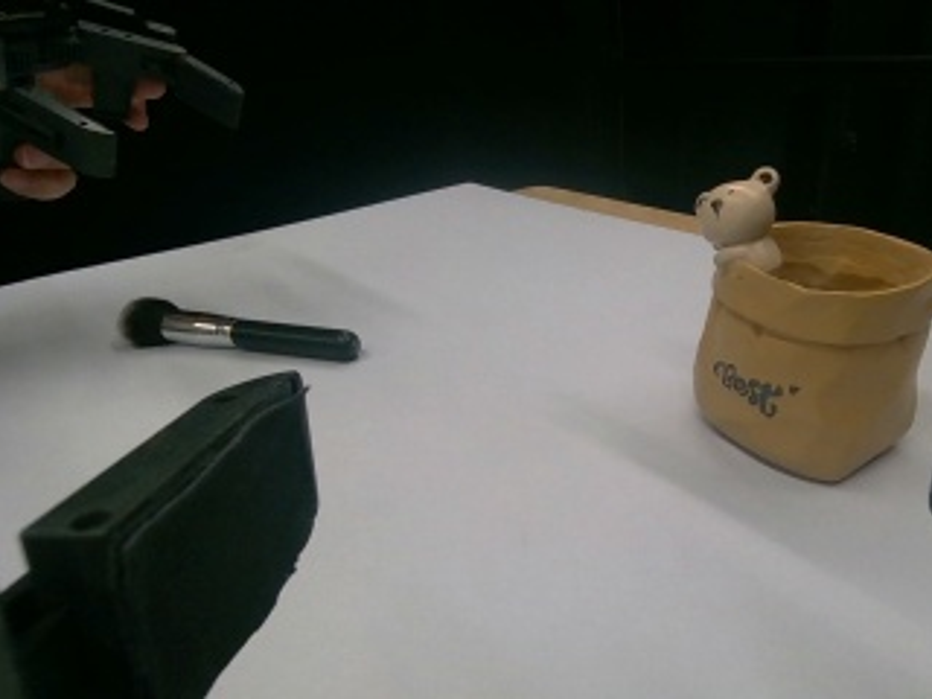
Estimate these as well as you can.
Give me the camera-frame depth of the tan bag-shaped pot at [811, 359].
roughly 21.4cm
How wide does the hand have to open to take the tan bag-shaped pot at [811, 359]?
roughly 7.5cm
